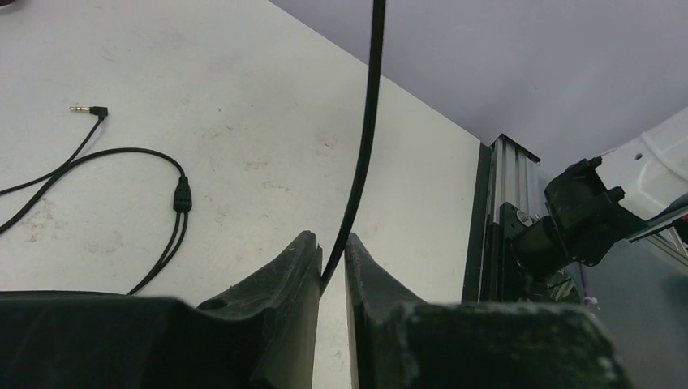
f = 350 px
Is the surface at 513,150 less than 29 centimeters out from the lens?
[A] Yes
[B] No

B

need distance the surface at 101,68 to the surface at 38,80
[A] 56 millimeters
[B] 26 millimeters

A

